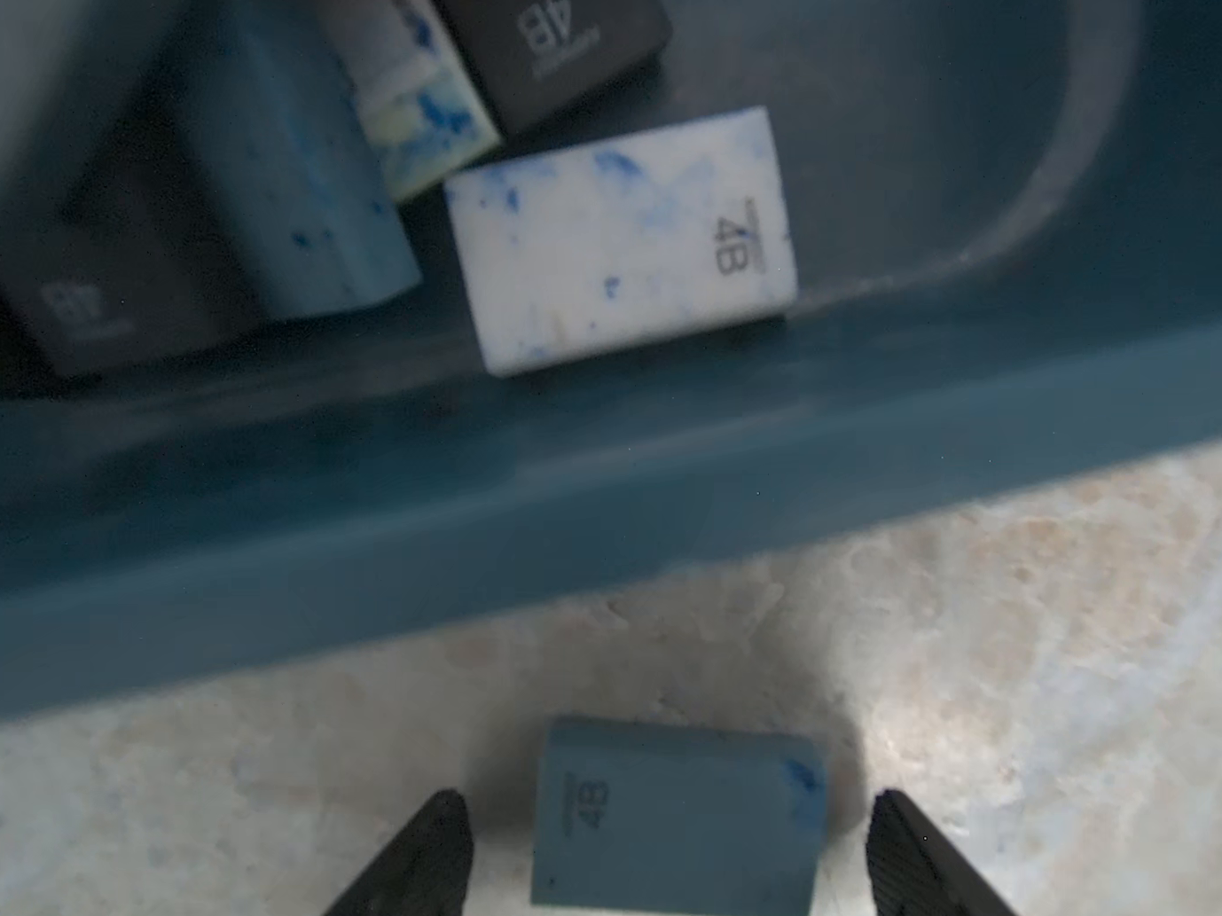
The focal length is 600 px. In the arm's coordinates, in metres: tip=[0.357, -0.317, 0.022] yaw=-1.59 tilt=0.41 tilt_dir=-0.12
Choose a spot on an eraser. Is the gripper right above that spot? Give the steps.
Eraser: at (678, 818)
Spot straight below the gripper: (674, 812)
Gap right in the image ≈ 0.000 m
Gap up in the image ≈ 0.002 m
Image right, in the arm's axes = (cos(yaw), sin(yaw)) = (cos(-1.59), sin(-1.59)) = (-0.019, -1.000)
Image up, in the arm's axes = (-sin(yaw), cos(yaw)) = (1.000, -0.019)
Move = gap right × image right + gap up × image up = 0.000 × (-0.019, -1.000) + 0.002 × (1.000, -0.019) = (0.002, 0.000) m
New position = tip + move = (0.357, -0.317) + (0.002, 0.000) = (0.359, -0.317) m
Distance to move = √(0.002² + 0.000²) = 0.002 m
Lined up (within 0.02 m)? 0.002 < 0.02, so yes
